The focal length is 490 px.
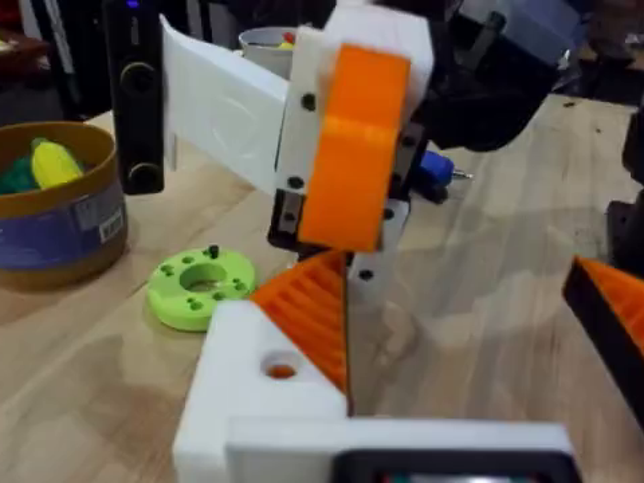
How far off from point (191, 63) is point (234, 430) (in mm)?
204

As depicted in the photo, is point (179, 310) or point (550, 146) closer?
point (179, 310)

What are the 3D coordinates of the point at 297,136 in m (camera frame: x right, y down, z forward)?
(-0.011, -0.047, 0.218)

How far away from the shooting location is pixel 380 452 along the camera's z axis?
9.9 cm

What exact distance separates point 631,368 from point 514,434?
0.258 feet

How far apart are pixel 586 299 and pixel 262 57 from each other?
2.434 ft

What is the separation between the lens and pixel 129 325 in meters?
0.390

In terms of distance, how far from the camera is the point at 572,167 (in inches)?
25.15

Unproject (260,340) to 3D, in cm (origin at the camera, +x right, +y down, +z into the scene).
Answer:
(-1.7, 2.8, 14.0)

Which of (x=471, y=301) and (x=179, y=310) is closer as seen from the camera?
(x=179, y=310)

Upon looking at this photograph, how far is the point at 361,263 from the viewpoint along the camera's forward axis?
0.778 feet

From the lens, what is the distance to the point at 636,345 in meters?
0.152

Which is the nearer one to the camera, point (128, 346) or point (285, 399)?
point (285, 399)

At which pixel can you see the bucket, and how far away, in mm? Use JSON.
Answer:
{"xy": [31, 201], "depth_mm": 365}

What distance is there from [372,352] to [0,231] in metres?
0.293

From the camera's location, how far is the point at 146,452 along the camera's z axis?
0.304m

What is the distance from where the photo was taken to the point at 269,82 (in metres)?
0.243

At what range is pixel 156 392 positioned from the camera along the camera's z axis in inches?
13.38

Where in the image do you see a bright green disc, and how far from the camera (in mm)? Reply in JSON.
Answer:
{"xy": [199, 285], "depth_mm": 424}
